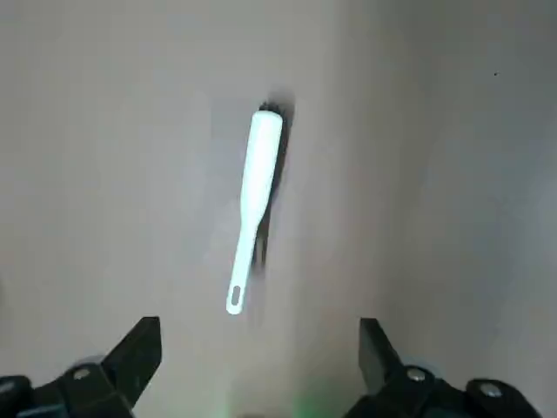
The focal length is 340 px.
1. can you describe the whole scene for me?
a white brush with dark bristles is lying on a plain, pale greyish surface. two black gripper fingers poke in from the bottom corners, and there are soft shadows and a faint green tint near the bottom edge.
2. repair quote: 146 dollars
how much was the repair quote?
the repair quote was 146 dollars.
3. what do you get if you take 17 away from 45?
45 minus 17 is 28.
4. Work out how far the slim cream brush at (255, 189) is from the camera's viewpoint.
The slim cream brush at (255, 189) appears at a camera distance of 449 mm.
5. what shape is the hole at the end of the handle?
a narrow, elongated oval
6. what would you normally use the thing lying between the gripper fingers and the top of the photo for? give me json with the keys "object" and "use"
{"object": "brush", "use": "brushing or scrubbing things"}
